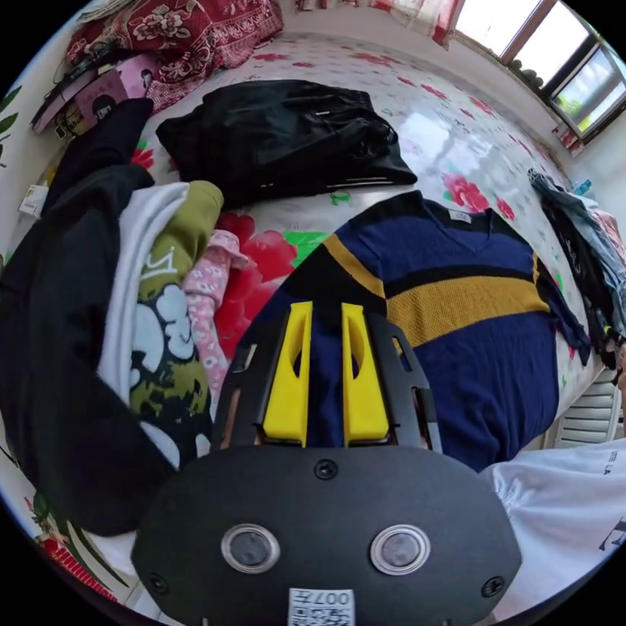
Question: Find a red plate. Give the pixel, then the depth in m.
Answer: No red plate in view

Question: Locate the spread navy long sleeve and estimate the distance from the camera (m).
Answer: x=462, y=328, 0.264 meters

